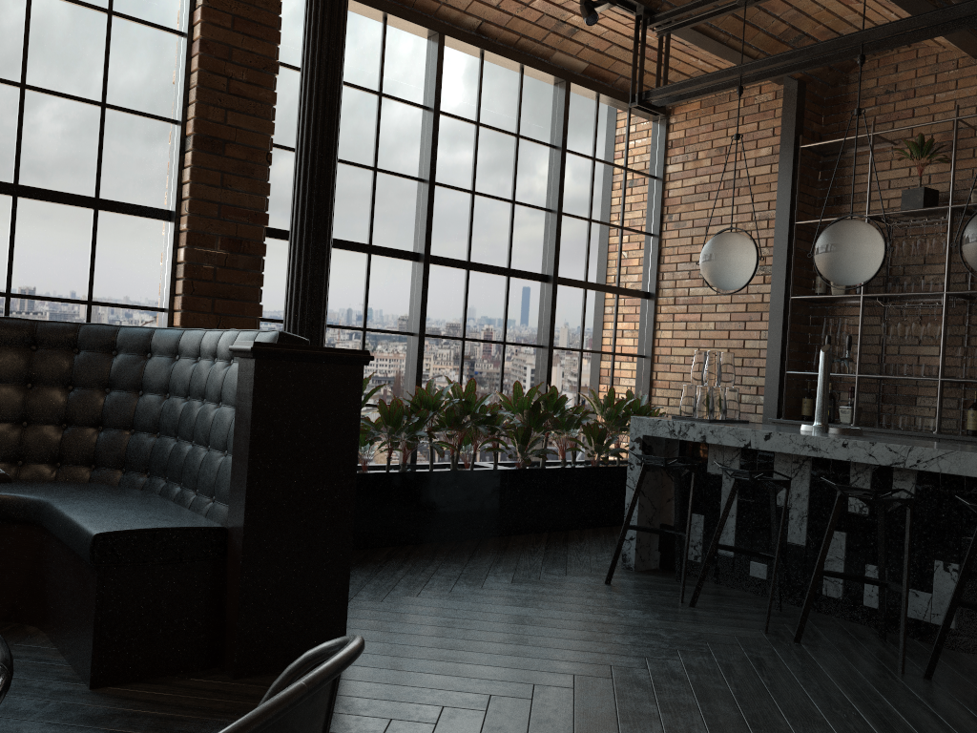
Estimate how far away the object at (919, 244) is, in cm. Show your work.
Endpoints: (922, 225), (919, 256)
Actual span ≈ 21.8 cm
Span in pixels = √((922 - 919)² + (256 - 225)²) = 31 px
Focal length ≈ 850 px
Depth = focal length × actual span / span in pixels = 850 × 21.8 / 31 = 597.7 cm
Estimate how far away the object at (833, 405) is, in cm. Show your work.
Endpoints: (831, 383), (831, 423)
Actual span ≈ 29.8 cm
Span in pixels = 423 - 383 = 40 px
Depth = focal length × actual span / span in pixels = 850 × 29.8 / 40 = 633.2 cm
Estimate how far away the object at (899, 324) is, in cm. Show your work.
Endpoints: (899, 305), (900, 339)
Actual span ≈ 23.7 cm
Span in pixels = √((900 - 899)² + (339 - 305)²) = 34 px
Depth = focal length × actual span / span in pixels = 850 × 23.7 / 34 = 592.5 cm
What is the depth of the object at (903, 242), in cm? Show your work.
Endpoints: (904, 227), (904, 258)
Actual span ≈ 22.0 cm
Span in pixels = 258 - 227 = 31 px
Depth = focal length × actual span / span in pixels = 850 × 22.0 / 31 = 603.2 cm
